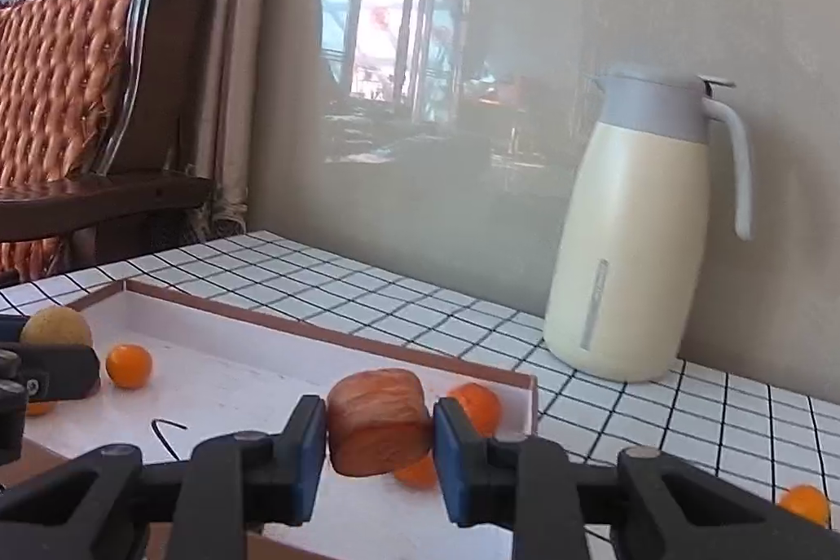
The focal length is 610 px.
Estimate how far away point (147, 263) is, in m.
0.642
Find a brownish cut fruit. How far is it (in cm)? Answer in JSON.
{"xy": [378, 421], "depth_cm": 13.5}
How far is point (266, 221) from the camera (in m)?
0.875
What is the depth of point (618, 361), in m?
0.489
